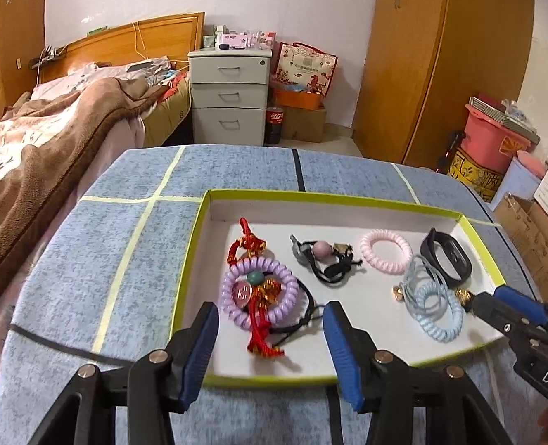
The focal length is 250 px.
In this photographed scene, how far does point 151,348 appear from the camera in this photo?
0.133 metres

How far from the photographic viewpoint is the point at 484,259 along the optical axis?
192 millimetres

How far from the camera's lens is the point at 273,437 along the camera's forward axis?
0.338 ft

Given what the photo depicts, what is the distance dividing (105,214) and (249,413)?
0.746 feet

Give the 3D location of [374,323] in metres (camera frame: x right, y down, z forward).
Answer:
(0.073, 0.071, 0.163)

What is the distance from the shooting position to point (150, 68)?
1.082 metres

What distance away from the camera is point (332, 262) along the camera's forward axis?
200 mm

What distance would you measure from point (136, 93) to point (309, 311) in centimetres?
117.1

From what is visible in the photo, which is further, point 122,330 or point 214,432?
point 122,330

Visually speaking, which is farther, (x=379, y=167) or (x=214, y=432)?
(x=379, y=167)

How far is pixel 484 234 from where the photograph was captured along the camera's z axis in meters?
0.260

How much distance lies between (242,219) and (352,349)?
0.135 m

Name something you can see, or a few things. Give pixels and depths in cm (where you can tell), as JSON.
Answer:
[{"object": "red tassel charm", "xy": [259, 321], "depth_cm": 14.4}, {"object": "purple coil hair tie", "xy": [259, 290]}, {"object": "black cord", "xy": [309, 309]}, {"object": "shallow white tray", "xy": [191, 242], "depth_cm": 16.4}]

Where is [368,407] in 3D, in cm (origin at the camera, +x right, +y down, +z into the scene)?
(2.9, 5.5, 5.7)

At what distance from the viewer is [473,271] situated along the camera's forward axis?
0.205 m

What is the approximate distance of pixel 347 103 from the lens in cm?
157.4

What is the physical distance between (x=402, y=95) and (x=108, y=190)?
116.4cm

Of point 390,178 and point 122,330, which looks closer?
point 122,330
